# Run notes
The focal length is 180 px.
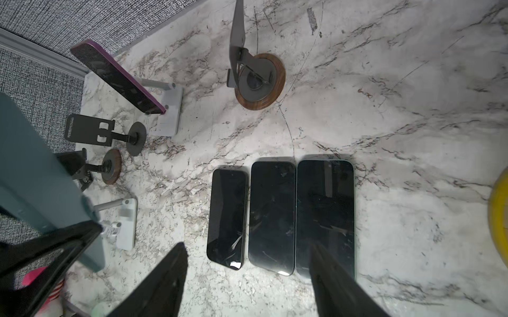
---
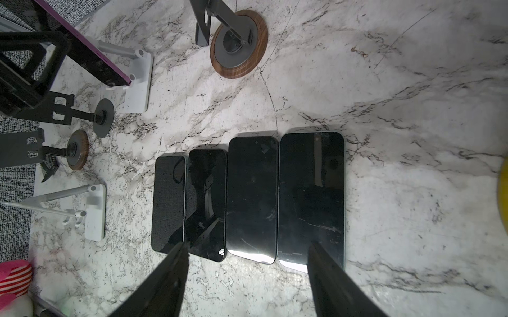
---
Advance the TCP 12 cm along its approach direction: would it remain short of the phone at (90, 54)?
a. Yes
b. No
a.
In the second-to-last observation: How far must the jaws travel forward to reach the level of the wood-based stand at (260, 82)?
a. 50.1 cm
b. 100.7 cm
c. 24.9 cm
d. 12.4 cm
c.
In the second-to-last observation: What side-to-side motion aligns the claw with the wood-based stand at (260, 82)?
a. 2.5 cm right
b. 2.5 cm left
a.
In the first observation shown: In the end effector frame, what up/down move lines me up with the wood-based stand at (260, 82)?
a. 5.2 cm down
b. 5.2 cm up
b.
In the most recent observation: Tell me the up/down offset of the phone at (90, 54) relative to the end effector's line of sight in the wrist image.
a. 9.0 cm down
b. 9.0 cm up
b.
